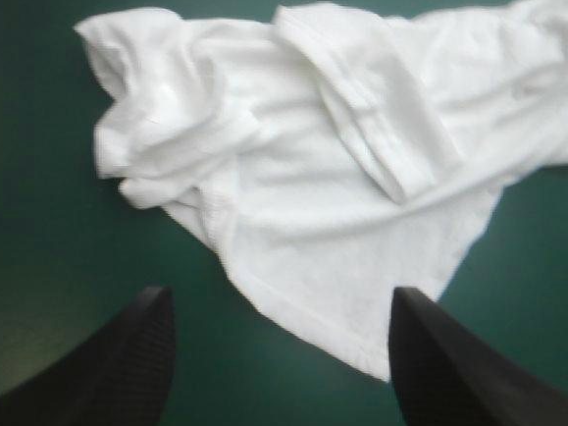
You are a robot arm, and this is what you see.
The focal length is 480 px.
Pixel column 338, row 132 from pixel column 448, row 31, distance?
[A] 11.2 cm [B] 6.6 cm
A
How far is pixel column 338, row 132 from where the picture was taken?
[A] 33.9 cm [B] 16.0 cm [C] 11.0 cm [D] 23.3 cm
A
I'd like the distance from the camera to pixel column 280, row 326.
[A] 4.6 cm [B] 32.5 cm [C] 8.9 cm [D] 17.0 cm
B
distance from camera to pixel column 448, row 31?
[A] 63.3 cm [B] 35.3 cm
B
What's the depth of pixel column 213, row 107 in this frame?
[A] 33.0 cm [B] 71.0 cm
A
